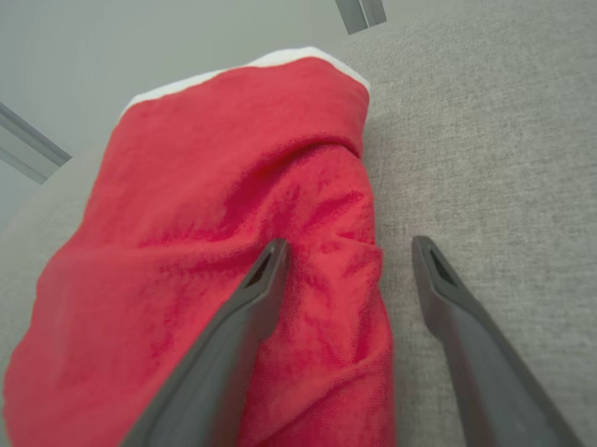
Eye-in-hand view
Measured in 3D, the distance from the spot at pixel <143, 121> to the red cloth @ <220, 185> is 6.5cm.
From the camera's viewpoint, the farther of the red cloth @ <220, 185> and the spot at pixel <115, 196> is the spot at pixel <115, 196>.
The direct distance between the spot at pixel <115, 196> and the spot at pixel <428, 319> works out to 12.9cm.
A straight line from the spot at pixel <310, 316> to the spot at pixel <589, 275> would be 7.8cm long.
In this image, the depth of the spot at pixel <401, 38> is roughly 20.8cm.
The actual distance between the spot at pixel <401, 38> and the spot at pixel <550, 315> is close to 20.6cm.
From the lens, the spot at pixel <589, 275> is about 7.3cm away.
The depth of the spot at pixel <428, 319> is 8.2cm.
